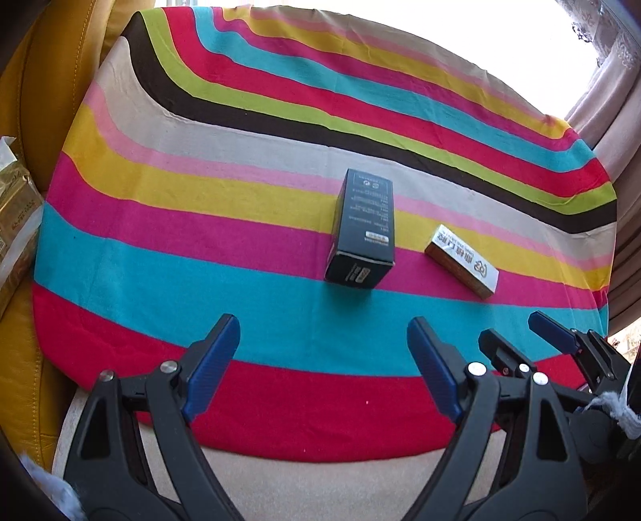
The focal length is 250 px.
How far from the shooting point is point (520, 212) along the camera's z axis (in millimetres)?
303

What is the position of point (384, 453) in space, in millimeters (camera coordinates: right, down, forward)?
(39, 129, 115)

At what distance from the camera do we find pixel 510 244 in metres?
0.250

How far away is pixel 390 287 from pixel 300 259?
7.1cm

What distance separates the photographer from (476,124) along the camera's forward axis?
37.4 cm

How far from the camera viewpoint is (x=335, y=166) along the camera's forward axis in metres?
0.249

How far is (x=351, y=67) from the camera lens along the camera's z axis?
0.350 meters

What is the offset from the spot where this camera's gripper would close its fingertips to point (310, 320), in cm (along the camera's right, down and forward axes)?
(-0.8, 1.1, 2.7)

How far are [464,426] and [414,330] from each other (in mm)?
62

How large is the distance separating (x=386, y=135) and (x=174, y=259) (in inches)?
12.08

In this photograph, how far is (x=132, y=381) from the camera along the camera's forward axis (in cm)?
6.1

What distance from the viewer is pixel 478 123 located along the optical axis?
0.375m

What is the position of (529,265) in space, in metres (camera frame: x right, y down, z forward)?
(0.267, 0.019, 0.238)

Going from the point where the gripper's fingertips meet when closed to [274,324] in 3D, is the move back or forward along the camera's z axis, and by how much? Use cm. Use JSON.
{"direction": "forward", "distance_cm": 2.1}

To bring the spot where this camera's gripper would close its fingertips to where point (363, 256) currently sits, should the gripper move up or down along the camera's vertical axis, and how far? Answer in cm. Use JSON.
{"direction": "up", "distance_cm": 3.1}

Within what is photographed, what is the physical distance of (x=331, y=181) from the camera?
0.235 metres

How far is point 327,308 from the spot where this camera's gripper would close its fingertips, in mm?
34

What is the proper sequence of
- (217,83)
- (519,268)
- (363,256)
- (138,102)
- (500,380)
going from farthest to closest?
(217,83) → (519,268) → (138,102) → (363,256) → (500,380)

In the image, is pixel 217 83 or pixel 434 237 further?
pixel 217 83

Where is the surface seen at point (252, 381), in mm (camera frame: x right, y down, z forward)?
(-43, 78, 129)

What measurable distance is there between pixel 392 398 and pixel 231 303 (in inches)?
4.85

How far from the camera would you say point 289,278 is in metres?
0.171

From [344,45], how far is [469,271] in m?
0.432

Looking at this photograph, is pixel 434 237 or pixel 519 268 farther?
pixel 519 268

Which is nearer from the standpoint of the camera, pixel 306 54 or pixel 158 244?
pixel 158 244

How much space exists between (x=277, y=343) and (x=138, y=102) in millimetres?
288

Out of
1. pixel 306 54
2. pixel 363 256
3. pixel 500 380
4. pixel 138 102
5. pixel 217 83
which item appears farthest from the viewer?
pixel 306 54
